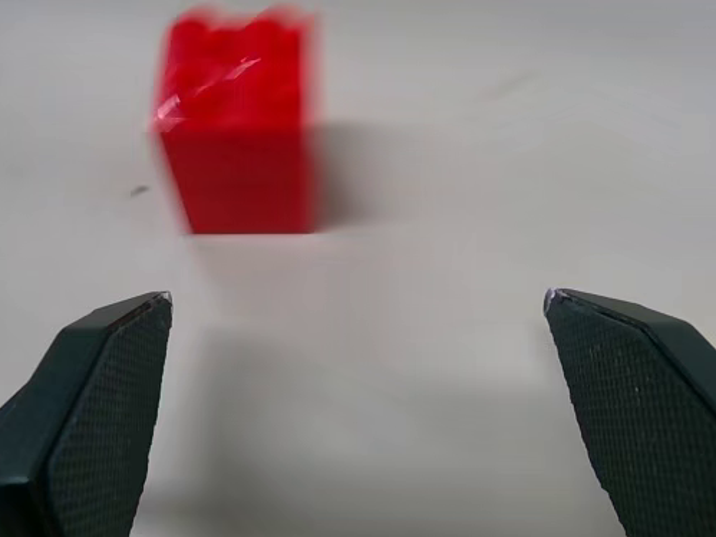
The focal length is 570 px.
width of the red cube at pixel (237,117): 2.7 cm
